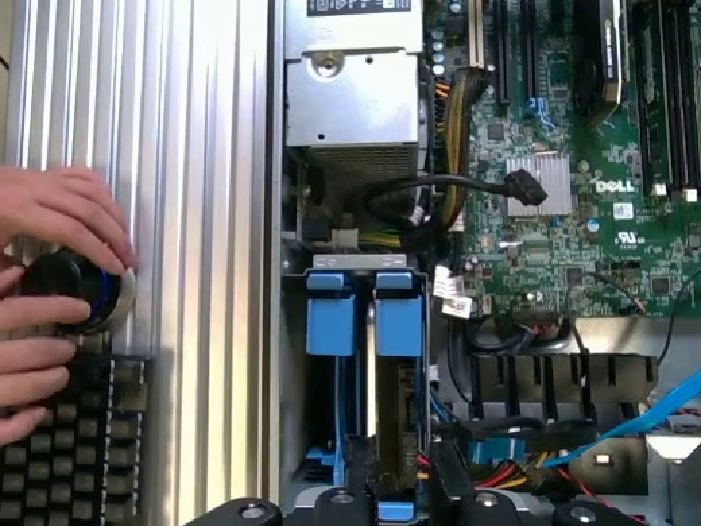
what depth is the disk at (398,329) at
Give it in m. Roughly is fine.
0.25m.
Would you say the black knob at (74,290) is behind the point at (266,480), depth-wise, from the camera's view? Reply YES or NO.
YES.
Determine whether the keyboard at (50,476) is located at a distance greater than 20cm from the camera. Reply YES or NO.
YES.
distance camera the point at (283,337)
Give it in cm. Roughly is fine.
25cm.
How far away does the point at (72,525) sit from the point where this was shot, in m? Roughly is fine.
0.39m.
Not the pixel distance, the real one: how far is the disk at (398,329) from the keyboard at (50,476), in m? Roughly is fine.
0.31m.
